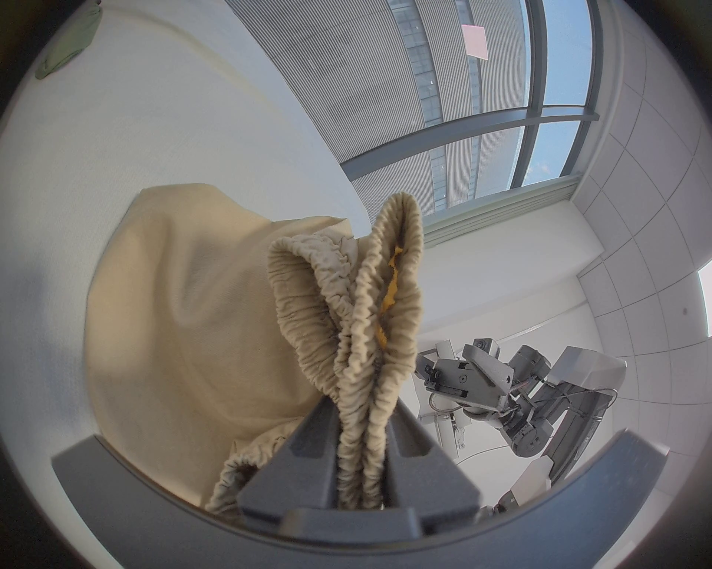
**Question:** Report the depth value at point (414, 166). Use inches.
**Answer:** I'd estimate 48.9 inches.

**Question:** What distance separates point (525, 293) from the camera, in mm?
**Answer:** Somewhere near 1741 millimetres.

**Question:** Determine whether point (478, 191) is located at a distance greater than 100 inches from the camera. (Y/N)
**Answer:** N

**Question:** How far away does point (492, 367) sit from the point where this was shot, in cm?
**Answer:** Maybe 13.7 centimetres.

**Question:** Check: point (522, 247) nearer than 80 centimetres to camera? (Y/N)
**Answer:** N

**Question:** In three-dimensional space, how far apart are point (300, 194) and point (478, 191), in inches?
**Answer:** About 75.1 inches, straight-line.

